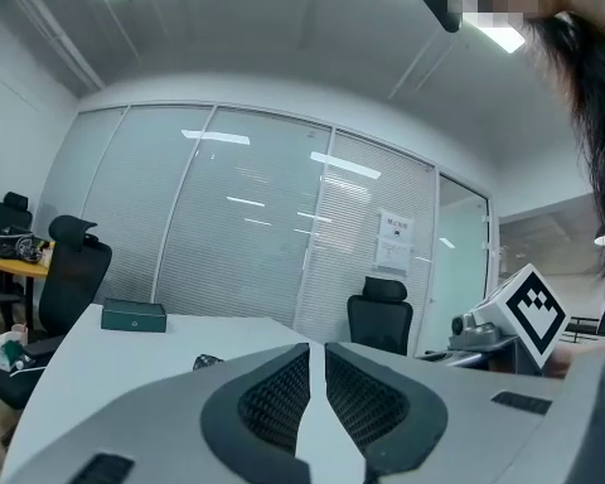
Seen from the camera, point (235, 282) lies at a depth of 1281 mm.
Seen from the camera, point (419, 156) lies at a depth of 1581 mm.
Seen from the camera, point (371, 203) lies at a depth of 1473 mm.
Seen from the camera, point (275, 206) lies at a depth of 1387 mm.
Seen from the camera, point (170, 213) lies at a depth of 1287 mm.
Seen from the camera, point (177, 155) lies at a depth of 1356 mm.
